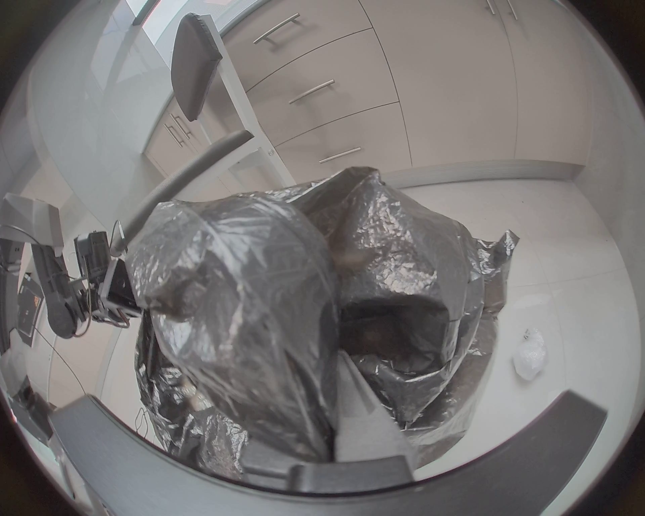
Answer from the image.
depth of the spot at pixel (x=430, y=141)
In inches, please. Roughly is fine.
17 in
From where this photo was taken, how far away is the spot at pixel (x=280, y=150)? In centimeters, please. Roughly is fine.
58 cm
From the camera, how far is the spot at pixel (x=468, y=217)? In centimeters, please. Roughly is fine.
43 cm
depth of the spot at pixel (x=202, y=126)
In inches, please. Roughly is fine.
17 in
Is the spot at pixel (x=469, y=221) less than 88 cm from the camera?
Yes
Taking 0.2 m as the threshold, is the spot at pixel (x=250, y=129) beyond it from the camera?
Yes
